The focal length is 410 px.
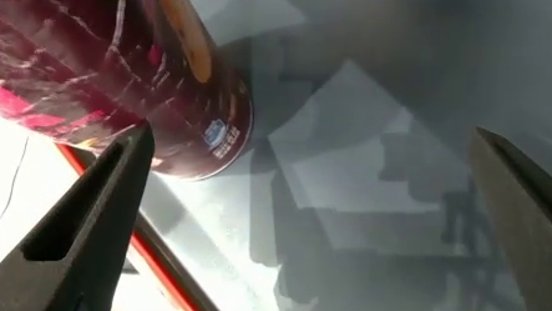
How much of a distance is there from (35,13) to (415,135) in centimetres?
19.2

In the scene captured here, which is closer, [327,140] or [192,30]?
[192,30]

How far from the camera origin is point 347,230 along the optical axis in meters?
0.215

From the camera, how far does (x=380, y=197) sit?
21.8 centimetres

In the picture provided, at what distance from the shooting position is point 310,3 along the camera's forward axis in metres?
0.249

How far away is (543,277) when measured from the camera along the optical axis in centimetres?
8.5

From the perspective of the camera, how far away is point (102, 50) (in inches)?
3.88

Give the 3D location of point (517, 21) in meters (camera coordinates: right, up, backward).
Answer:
(0.142, 0.078, -0.233)

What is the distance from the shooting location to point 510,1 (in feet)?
0.772

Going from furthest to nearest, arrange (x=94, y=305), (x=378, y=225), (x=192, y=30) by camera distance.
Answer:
1. (x=378, y=225)
2. (x=192, y=30)
3. (x=94, y=305)

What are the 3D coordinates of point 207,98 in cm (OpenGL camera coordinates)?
(-2.7, 2.3, -16.0)

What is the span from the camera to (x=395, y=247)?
0.692 ft

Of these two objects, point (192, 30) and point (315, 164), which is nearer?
point (192, 30)

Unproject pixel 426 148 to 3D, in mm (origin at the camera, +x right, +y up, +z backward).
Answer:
(83, 4, -222)

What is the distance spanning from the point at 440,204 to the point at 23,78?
195 millimetres

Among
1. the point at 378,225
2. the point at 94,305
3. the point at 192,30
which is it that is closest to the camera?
the point at 94,305

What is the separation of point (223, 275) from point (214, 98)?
0.326ft

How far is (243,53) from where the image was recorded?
0.803 feet

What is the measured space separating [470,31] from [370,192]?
0.371ft

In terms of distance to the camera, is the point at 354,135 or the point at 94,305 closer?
the point at 94,305

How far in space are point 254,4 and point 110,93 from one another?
16.4cm

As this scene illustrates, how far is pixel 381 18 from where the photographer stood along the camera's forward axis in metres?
0.242

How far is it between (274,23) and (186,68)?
0.127 m
